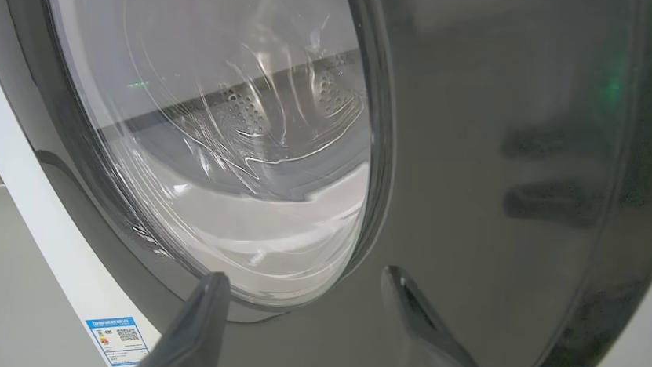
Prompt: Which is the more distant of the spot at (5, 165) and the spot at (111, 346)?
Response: the spot at (111, 346)

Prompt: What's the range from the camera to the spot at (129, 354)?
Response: 54.6 cm

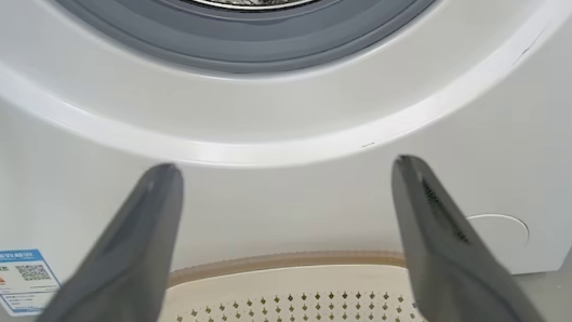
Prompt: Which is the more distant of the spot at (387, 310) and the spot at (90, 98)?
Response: the spot at (387, 310)

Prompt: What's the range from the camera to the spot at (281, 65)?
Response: 38.1 cm

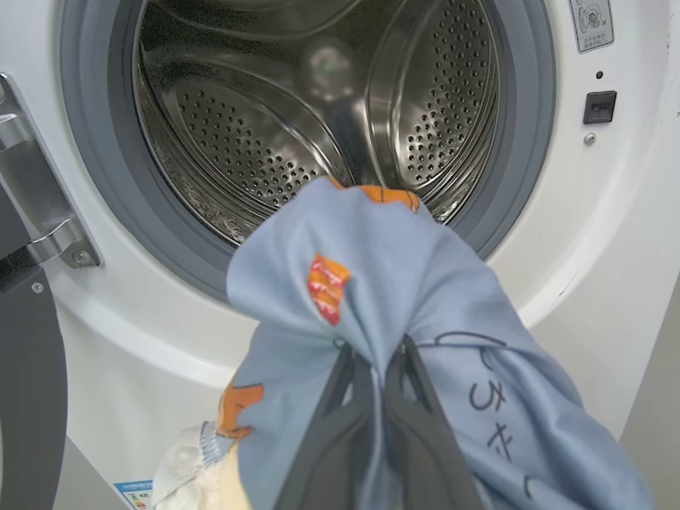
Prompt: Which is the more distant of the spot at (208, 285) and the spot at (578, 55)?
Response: the spot at (208, 285)

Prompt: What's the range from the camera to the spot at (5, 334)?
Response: 27.7 cm

